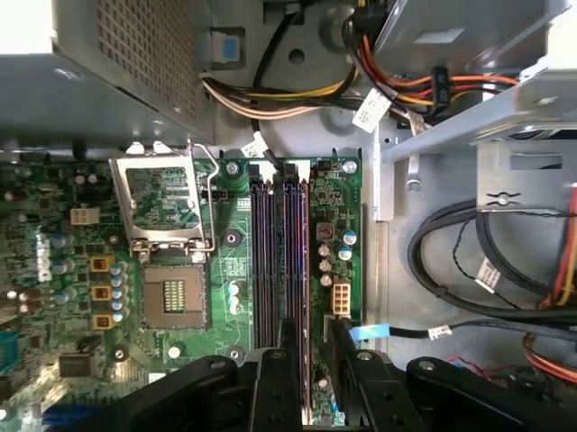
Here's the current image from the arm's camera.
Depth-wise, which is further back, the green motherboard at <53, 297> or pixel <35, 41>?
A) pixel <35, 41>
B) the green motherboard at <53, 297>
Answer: B) the green motherboard at <53, 297>
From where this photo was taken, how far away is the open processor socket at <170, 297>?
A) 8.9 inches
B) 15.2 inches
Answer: A) 8.9 inches
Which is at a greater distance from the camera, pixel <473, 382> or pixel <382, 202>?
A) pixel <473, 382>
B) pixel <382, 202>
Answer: B) pixel <382, 202>
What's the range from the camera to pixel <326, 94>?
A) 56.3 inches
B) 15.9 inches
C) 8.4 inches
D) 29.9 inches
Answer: C) 8.4 inches
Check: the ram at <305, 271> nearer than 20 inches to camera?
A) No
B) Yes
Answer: B) Yes
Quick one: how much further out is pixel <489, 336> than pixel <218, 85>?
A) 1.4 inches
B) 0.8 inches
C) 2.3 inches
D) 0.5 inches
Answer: A) 1.4 inches
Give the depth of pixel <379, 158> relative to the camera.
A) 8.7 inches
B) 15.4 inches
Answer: A) 8.7 inches
